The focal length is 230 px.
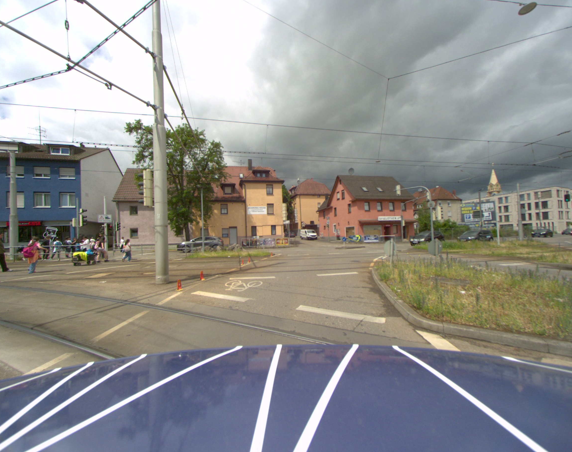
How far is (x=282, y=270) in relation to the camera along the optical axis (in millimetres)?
9601

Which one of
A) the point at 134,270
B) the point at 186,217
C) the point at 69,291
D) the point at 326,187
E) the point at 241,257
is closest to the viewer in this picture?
the point at 69,291

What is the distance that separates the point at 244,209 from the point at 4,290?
74.9 feet

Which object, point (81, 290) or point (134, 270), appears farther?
point (134, 270)

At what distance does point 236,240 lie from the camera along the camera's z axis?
2849cm

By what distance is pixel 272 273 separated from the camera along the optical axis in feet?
29.7

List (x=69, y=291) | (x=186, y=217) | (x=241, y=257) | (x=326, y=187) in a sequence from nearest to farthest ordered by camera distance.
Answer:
1. (x=69, y=291)
2. (x=241, y=257)
3. (x=186, y=217)
4. (x=326, y=187)

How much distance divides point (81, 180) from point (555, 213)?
115605 millimetres

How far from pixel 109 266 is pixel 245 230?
17.7 metres

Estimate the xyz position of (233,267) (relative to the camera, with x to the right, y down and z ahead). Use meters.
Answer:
(-2.50, 2.00, 10.69)

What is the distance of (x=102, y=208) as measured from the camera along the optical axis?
2829 centimetres

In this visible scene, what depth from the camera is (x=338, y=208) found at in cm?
3889

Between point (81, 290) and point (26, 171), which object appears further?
point (26, 171)

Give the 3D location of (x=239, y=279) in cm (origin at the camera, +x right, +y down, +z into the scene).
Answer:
(-165, 189, 783)

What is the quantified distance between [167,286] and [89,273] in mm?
5599

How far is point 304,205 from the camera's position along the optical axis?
58.0 m

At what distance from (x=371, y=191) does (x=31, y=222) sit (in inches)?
1653

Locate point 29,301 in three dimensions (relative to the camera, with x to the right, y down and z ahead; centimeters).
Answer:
(-654, 191, 553)

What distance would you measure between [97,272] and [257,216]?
20379 millimetres

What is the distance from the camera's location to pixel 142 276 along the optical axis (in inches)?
347

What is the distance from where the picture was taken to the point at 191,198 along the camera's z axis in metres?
22.7

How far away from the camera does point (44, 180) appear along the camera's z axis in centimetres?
2336

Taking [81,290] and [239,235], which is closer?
[81,290]
